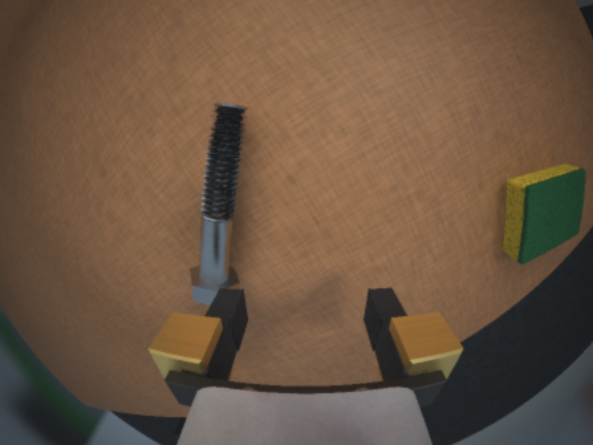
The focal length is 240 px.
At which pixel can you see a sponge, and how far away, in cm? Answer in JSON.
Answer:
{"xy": [543, 211], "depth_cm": 10.8}

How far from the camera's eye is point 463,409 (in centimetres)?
149.1

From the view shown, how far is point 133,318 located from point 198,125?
204 millimetres

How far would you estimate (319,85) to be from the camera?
0.398 ft

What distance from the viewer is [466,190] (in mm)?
136

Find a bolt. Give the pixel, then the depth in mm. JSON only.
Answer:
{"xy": [219, 206], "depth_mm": 125}

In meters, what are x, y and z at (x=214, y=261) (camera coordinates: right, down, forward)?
(-0.048, 0.023, 0.136)

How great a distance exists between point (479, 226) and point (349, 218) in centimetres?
10.2

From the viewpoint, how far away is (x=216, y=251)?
134mm

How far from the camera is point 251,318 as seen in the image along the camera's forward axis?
0.181m

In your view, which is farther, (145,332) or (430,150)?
(145,332)

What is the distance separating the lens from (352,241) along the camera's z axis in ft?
0.501

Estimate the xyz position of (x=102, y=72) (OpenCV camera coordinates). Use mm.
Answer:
(-150, -114, 118)

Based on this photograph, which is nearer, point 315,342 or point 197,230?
point 197,230

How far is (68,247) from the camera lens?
17.7cm

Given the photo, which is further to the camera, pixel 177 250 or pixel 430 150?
pixel 177 250

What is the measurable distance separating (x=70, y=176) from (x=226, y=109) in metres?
0.174

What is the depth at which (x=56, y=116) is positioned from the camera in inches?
5.10

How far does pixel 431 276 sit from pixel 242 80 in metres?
0.186
